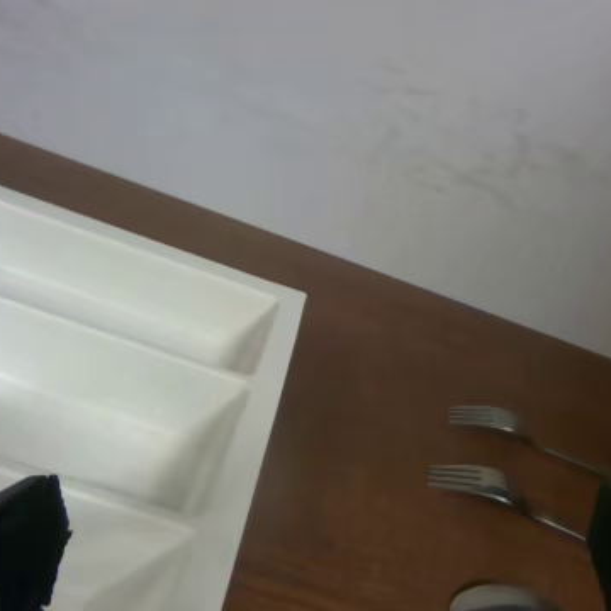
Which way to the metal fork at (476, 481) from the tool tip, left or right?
right
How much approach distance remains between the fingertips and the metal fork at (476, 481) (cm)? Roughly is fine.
about 22 centimeters
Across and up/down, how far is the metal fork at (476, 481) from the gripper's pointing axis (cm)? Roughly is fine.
10 centimeters right, 20 centimeters down
